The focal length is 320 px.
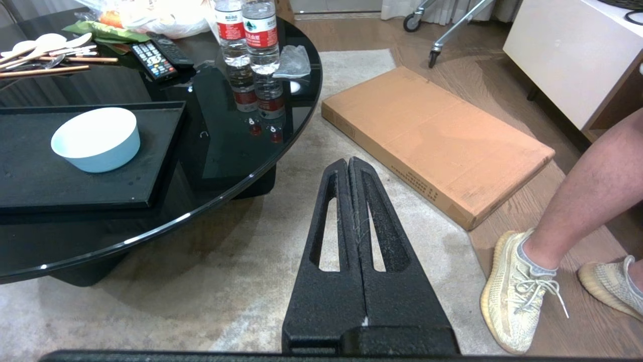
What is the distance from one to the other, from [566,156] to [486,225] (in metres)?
0.52

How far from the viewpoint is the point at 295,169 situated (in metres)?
1.11

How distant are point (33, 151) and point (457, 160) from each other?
1.04 meters

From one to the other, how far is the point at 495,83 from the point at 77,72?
5.122 ft

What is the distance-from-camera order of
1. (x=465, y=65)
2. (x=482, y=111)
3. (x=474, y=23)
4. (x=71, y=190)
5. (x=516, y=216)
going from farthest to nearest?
(x=474, y=23), (x=465, y=65), (x=482, y=111), (x=516, y=216), (x=71, y=190)

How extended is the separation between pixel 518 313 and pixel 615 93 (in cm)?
77.2

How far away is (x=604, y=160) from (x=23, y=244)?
951 mm

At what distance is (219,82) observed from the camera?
0.69 m

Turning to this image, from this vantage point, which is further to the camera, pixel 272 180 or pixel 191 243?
pixel 272 180

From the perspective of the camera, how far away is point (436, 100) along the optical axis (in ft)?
4.08

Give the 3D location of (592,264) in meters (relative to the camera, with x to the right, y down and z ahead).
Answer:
(0.747, 0.224, 0.872)

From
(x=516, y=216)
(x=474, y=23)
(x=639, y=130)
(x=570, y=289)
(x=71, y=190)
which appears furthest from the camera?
(x=474, y=23)

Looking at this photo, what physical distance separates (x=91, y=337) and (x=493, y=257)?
1025 millimetres

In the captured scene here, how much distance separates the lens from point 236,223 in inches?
37.65

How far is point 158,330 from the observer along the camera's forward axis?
0.75 metres

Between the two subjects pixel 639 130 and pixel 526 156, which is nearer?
pixel 639 130

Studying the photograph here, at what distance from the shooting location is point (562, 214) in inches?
26.71

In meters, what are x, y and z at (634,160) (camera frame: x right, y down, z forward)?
(0.555, -0.039, 0.562)

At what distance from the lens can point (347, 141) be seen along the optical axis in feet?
3.94

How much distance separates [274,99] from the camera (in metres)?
0.65

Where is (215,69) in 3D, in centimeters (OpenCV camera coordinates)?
(-23.5, -25.6, 72.5)

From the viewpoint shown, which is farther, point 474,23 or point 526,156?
point 474,23

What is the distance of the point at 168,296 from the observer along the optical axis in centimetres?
80.7
